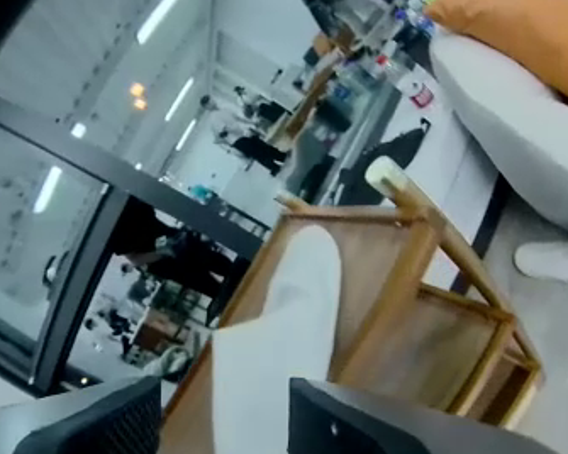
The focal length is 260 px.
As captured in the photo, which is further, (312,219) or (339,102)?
(339,102)

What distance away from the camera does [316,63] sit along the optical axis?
4577 mm

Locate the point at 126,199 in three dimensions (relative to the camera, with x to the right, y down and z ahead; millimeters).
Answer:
(-456, -93, 656)

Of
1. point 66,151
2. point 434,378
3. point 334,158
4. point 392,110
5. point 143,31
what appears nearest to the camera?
point 434,378

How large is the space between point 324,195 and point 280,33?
5.03 m

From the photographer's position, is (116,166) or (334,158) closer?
(116,166)

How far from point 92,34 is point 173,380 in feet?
11.60

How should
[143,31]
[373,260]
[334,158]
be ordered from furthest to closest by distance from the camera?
[143,31] > [334,158] > [373,260]

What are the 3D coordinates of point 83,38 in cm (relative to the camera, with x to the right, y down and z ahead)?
(-196.4, -214.9, 189.3)

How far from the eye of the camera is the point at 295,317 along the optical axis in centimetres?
18.6

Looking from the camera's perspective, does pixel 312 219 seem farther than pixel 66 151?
No

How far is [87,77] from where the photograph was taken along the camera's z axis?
2.28 m

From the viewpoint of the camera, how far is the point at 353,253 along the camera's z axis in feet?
0.78

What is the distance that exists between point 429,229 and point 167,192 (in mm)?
660

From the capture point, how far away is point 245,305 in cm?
38.3

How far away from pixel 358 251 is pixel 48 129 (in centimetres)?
86.5

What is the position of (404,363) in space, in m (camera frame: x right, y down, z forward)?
(0.183, 0.189, 0.340)

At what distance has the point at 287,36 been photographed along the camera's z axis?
4.48m

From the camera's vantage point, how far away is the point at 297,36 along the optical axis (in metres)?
4.40

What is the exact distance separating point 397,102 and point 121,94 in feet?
12.71

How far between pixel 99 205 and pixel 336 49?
4261 millimetres

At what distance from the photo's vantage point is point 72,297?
2.005ft

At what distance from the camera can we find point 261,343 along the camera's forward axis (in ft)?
0.56
